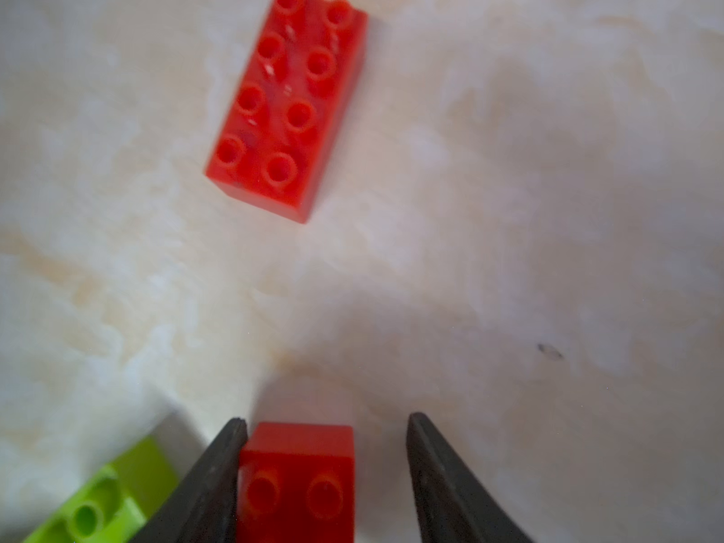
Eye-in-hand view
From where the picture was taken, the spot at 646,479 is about 108 millimeters away.
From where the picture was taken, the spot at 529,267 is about 111 millimeters away.
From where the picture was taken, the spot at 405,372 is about 105 millimeters away.
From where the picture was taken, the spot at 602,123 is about 116 millimeters away.
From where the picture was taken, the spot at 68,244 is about 101 millimeters away.
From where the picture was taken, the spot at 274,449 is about 84 millimeters away.
